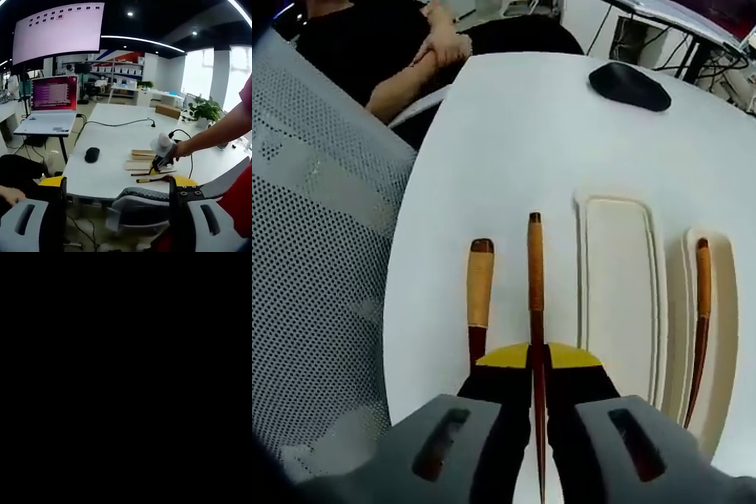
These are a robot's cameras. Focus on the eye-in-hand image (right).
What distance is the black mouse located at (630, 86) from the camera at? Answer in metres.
0.165
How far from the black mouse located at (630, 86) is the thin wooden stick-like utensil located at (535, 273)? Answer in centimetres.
23.2
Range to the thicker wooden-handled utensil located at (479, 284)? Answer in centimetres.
13.5
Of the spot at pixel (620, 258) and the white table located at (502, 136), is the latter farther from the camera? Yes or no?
yes
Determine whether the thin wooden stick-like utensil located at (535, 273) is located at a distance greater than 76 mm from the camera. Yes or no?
yes
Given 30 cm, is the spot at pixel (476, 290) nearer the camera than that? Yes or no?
yes
